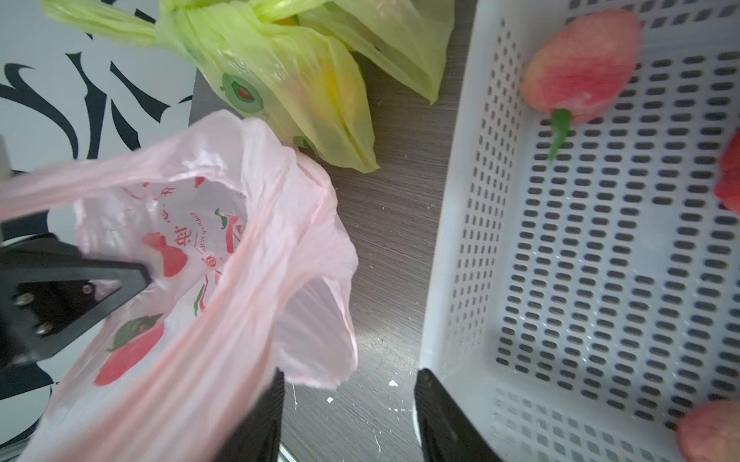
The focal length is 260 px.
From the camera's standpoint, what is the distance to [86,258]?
172 mm

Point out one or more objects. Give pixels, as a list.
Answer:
- bag (180, 280)

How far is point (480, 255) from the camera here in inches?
8.51

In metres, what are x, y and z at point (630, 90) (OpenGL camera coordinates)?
(0.216, 0.105, -0.203)

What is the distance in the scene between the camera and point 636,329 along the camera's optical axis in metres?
0.202

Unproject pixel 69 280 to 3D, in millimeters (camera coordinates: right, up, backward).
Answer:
(-193, -30, -174)

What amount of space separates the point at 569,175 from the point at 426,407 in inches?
9.32

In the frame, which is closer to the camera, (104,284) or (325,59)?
(104,284)

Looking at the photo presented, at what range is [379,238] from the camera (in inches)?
12.67

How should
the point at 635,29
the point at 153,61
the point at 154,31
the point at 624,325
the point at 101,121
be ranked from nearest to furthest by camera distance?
1. the point at 635,29
2. the point at 624,325
3. the point at 154,31
4. the point at 101,121
5. the point at 153,61

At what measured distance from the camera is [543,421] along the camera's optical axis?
0.672 feet

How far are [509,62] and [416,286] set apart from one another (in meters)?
0.210

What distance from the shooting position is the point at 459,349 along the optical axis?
21.4 cm

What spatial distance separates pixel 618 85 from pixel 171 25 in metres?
0.348

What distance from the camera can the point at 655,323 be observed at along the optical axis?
195 millimetres

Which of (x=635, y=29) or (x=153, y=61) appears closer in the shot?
(x=635, y=29)

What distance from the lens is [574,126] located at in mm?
220

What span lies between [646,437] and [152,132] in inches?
33.48
